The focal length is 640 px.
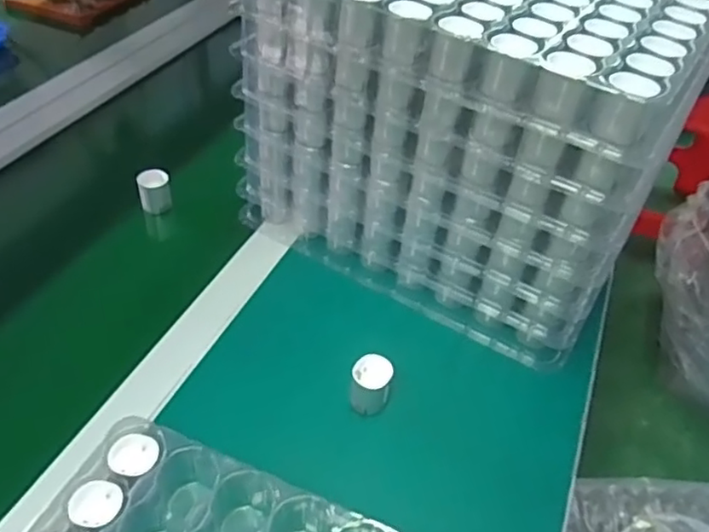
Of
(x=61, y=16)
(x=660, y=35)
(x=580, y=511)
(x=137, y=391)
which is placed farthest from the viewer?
(x=61, y=16)

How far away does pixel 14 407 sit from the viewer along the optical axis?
60.3 centimetres

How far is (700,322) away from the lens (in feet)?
4.39

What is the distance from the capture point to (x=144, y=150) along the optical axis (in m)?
1.61

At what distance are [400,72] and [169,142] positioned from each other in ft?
4.28

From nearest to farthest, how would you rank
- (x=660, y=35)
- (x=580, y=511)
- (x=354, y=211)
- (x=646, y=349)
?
(x=660, y=35) < (x=354, y=211) < (x=580, y=511) < (x=646, y=349)

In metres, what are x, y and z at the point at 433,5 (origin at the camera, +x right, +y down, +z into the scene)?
(0.057, -0.187, 0.446)

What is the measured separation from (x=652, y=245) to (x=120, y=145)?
4.358 feet

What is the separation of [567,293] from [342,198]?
20.7 cm

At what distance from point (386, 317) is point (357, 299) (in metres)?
0.03

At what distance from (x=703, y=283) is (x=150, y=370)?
1.22m

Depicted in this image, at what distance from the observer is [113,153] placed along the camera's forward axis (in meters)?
1.54

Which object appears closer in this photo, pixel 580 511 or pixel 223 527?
pixel 223 527

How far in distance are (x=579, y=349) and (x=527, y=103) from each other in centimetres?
23.3

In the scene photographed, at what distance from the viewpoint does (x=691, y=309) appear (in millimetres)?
1370

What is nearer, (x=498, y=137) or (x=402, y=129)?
(x=498, y=137)

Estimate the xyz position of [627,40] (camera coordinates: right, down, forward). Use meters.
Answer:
(0.189, -0.156, 0.429)

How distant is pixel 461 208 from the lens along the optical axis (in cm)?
50.7

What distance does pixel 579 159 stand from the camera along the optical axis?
1.383ft

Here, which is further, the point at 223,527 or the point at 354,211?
the point at 354,211

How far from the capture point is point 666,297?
1.46 metres

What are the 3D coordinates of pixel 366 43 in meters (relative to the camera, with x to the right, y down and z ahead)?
(0.009, -0.164, 0.461)

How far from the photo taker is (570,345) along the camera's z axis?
53.5 centimetres
